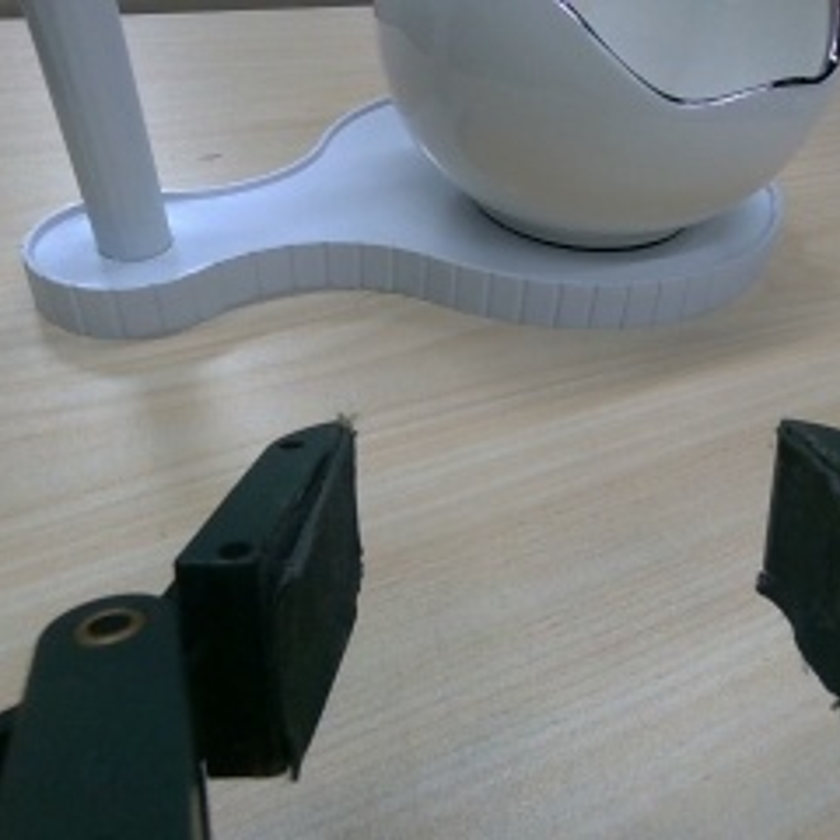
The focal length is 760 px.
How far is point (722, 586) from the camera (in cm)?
15.7
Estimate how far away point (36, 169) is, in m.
0.271
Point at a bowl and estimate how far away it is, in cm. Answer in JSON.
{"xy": [610, 113], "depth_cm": 17.9}
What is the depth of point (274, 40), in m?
0.407
